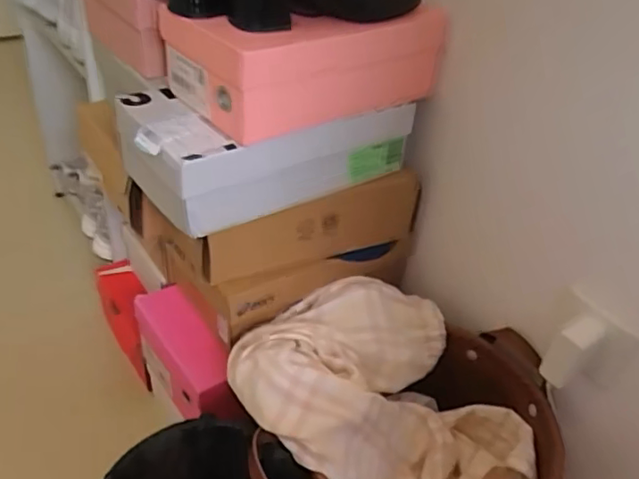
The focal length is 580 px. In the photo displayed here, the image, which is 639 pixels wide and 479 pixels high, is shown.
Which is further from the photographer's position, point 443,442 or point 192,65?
point 443,442

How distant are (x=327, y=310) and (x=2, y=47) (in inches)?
88.98

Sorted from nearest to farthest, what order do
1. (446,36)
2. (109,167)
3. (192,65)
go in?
(192,65)
(446,36)
(109,167)

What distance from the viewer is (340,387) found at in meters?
0.620

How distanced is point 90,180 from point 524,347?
0.978 m

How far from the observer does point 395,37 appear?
65.8 cm

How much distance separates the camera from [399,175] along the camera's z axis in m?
0.758

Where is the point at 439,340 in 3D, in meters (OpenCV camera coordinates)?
(0.159, 0.133, 0.775)

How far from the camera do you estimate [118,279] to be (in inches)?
41.48

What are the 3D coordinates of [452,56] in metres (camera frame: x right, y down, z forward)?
(0.166, -0.228, 0.726)

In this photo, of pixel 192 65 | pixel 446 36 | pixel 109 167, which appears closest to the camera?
pixel 192 65

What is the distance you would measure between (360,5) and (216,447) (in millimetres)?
514

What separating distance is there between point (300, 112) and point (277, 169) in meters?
0.067

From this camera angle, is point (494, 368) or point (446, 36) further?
point (494, 368)

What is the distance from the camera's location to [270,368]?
0.629 m

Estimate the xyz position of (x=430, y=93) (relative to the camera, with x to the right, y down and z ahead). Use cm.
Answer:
(14.0, -18.4, 73.6)

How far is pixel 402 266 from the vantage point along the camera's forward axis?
33.50 inches

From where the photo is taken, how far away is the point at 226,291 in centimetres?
71.3

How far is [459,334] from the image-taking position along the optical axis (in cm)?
79.5

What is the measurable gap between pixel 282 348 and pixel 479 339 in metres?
0.289

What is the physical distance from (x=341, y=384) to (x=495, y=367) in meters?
0.262

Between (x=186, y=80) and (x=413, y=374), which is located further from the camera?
(x=413, y=374)

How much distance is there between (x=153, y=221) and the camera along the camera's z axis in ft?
2.623
